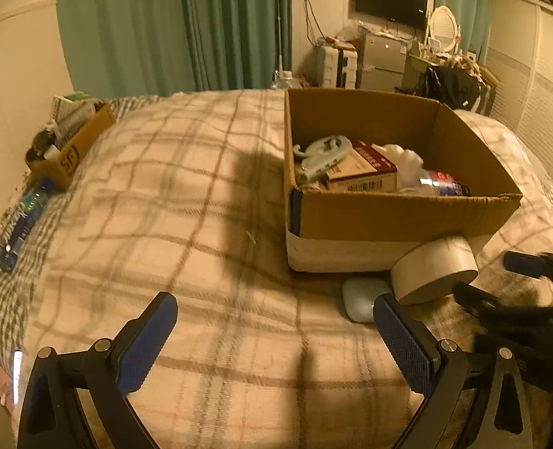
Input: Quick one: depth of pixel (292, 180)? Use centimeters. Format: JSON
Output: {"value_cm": 13.8}
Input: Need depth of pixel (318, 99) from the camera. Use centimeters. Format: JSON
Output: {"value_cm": 25.5}
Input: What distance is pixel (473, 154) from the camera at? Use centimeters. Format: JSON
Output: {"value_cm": 19.4}
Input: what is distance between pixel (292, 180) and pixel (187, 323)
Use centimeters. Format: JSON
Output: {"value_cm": 10.5}
